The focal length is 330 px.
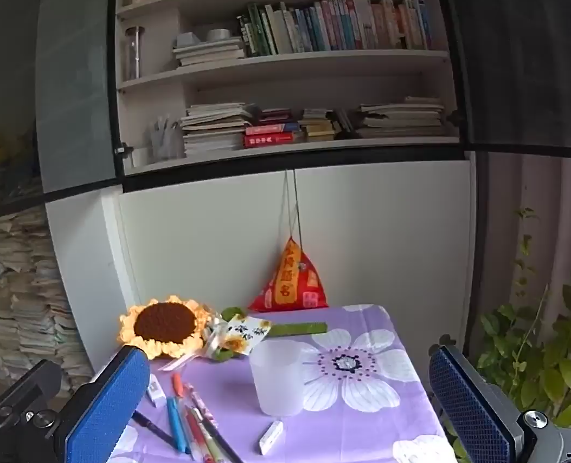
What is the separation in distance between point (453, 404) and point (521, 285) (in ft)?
1.991

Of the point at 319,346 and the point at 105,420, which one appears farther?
the point at 319,346

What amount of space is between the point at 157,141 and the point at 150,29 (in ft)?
1.236

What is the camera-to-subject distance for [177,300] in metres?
0.705

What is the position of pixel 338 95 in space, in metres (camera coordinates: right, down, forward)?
(0.184, -0.481, 1.097)

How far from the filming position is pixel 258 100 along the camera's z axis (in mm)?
1104

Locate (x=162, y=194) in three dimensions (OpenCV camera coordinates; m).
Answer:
(-0.337, -0.105, 0.876)

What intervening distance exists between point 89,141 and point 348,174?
29.01 inches

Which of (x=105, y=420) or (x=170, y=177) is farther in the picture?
(x=170, y=177)

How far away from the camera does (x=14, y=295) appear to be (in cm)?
101.6

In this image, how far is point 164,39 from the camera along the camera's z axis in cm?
85.2

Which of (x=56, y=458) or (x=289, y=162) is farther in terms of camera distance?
(x=289, y=162)

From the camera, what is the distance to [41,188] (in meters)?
0.895

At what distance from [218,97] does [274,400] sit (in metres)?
1.007

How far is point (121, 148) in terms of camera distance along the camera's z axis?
0.859 m

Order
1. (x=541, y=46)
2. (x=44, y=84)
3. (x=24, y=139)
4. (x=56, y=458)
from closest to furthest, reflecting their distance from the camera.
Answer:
(x=56, y=458) → (x=541, y=46) → (x=44, y=84) → (x=24, y=139)

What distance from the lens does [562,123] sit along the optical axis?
46.9 cm

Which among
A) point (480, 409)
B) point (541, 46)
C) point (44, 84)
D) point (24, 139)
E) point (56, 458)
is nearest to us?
point (56, 458)

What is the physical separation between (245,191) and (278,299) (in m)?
0.295

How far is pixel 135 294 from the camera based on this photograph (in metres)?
0.948

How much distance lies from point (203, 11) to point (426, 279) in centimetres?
111.1

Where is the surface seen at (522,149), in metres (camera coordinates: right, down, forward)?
(0.533, -0.195, 0.603)

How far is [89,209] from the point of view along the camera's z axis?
82.6cm
